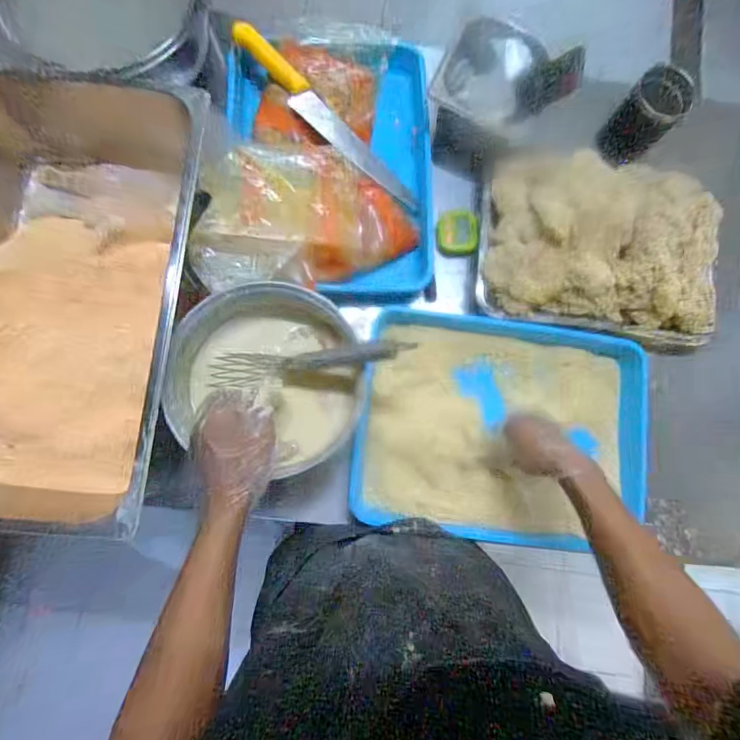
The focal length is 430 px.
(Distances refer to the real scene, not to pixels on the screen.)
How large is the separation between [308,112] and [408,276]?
0.287 m

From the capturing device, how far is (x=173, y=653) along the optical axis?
363mm

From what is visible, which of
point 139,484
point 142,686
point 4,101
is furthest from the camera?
point 4,101

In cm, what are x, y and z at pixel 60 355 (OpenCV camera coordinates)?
(-41.2, -1.9, 57.4)

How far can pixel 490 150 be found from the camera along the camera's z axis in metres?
0.627

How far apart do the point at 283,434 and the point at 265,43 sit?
0.590 meters

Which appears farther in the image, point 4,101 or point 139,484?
point 4,101

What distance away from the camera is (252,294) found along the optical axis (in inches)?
20.90

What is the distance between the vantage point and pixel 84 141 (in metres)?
0.670

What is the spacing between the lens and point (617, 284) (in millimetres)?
608

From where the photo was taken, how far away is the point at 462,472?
594mm

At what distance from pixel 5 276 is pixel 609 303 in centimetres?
83.0

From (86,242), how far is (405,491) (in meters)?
0.569

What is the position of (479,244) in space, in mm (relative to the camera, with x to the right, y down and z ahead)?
(165, -188, 645)

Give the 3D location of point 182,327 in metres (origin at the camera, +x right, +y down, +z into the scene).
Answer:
(-0.218, -0.049, 0.501)

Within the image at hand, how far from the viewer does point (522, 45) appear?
0.628m

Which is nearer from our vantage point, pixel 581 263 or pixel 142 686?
pixel 142 686

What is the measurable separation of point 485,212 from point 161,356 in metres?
0.498

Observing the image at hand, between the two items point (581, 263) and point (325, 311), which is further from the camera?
point (581, 263)

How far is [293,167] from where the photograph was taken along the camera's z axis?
61.3cm

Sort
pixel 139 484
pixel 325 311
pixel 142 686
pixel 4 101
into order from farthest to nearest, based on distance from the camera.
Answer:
pixel 4 101, pixel 325 311, pixel 139 484, pixel 142 686

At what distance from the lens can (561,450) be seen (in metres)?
0.495

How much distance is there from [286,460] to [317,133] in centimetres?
48.0
